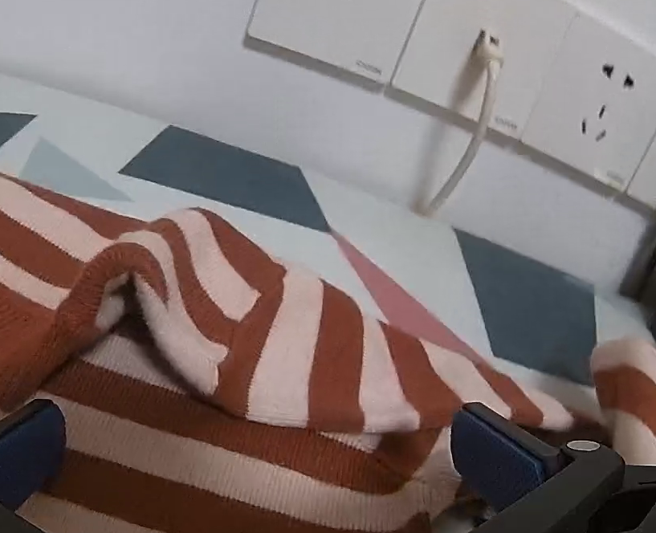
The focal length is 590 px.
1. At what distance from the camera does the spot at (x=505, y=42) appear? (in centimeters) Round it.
32 cm.
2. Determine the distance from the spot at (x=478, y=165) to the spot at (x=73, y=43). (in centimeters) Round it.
Around 26 cm.
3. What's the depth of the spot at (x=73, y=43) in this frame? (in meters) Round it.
0.32 m from the camera.
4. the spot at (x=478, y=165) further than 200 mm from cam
yes
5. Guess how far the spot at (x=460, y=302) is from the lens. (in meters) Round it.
Maybe 0.29 m.
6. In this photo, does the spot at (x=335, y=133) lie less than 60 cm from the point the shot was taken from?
yes
